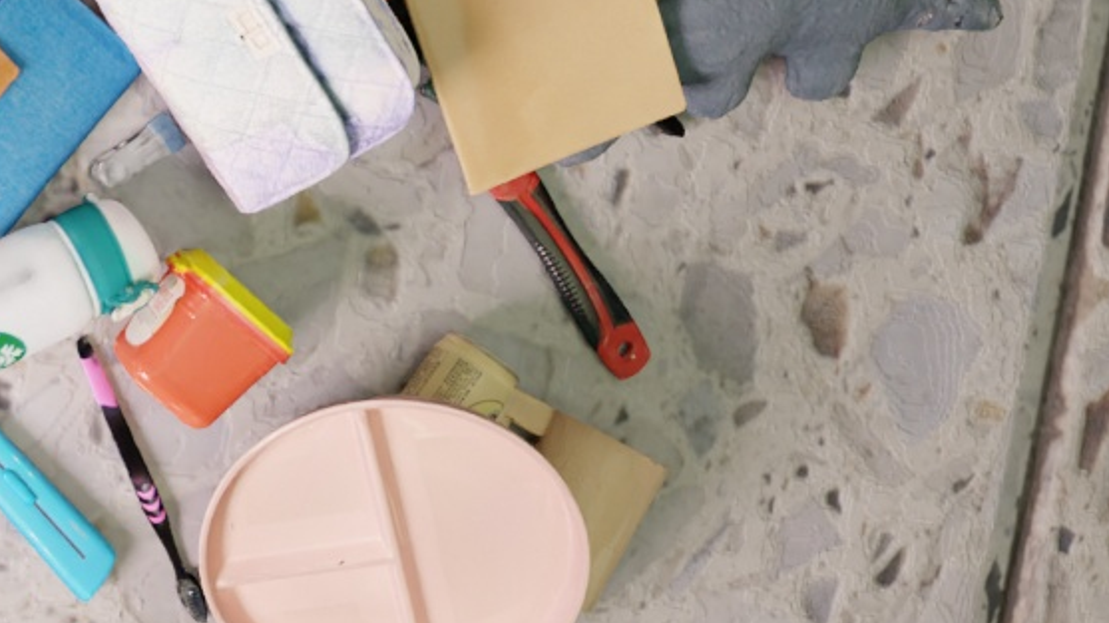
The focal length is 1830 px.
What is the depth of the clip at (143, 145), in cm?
104.9
